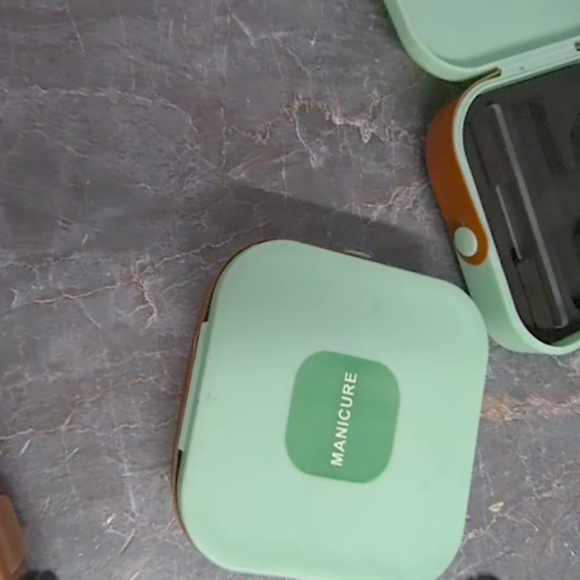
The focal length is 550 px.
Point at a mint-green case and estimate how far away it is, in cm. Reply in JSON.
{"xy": [329, 427], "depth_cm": 19.1}
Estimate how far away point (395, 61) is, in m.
0.236
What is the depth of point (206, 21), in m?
0.218
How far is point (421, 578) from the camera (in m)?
0.195
